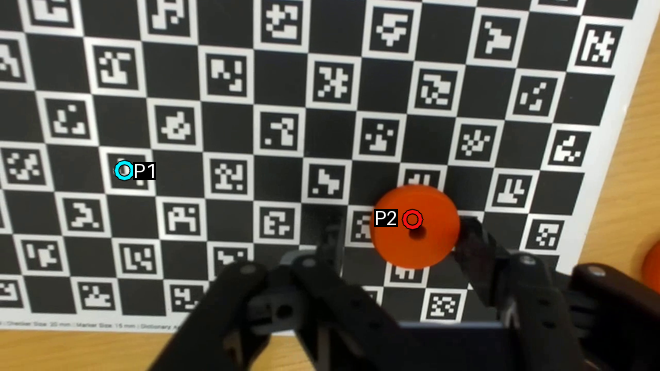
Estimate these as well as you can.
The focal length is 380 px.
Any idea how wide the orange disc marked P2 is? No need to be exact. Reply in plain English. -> Probably around 37 mm.
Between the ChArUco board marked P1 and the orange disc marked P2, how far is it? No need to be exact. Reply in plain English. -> It's about 118 mm.
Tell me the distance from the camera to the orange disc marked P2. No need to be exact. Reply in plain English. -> I'd say 154 mm.
